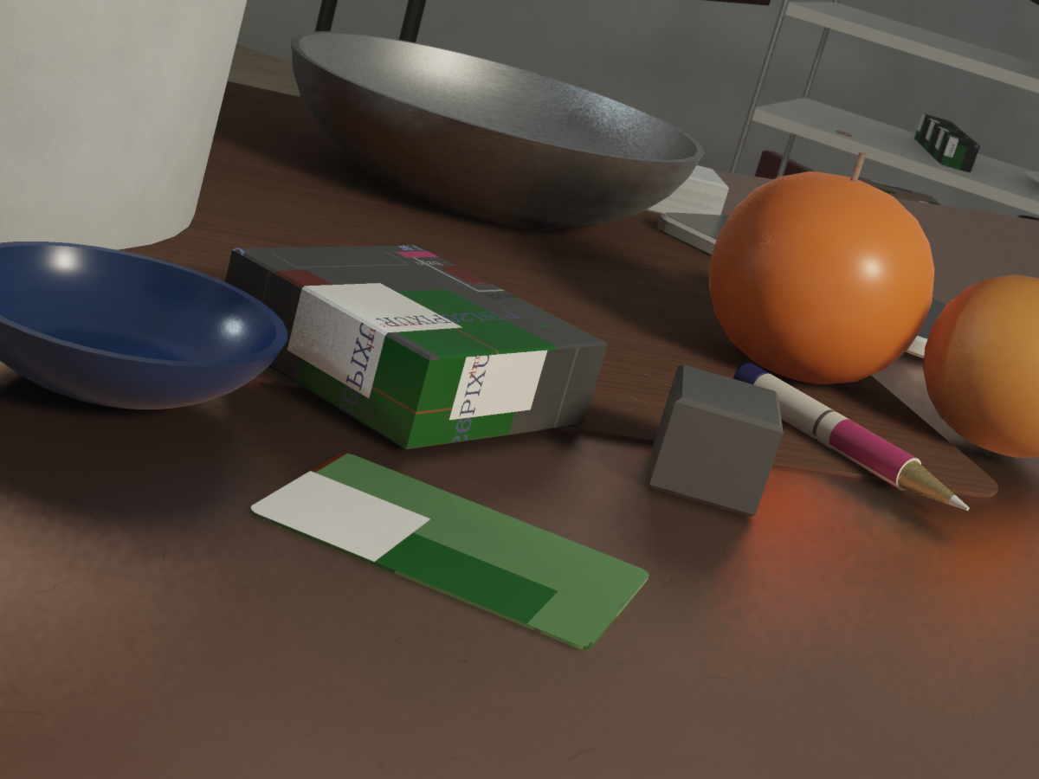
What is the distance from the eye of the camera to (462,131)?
67.4cm

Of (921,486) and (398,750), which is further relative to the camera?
(921,486)

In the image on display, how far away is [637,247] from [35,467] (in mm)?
410

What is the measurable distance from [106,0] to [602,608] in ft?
0.80

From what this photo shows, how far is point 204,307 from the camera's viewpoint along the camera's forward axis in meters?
0.49

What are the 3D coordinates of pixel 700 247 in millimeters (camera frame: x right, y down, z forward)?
(81, -63, 793)

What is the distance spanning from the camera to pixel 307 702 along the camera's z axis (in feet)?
1.10

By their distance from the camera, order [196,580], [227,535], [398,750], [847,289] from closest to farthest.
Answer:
1. [398,750]
2. [196,580]
3. [227,535]
4. [847,289]

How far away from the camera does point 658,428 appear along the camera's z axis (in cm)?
52.5

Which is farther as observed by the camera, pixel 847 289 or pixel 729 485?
pixel 847 289

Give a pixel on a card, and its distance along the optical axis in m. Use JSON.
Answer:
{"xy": [457, 548], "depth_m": 0.419}

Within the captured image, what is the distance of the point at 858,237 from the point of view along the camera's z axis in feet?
1.96

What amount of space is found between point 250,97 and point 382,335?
411mm

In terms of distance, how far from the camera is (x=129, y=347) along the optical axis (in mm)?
474

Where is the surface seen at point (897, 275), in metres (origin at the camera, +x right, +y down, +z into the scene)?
(0.128, -0.038, 0.599)

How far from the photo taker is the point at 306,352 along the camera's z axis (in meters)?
0.49

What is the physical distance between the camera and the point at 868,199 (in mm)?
607

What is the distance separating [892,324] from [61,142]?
279 mm
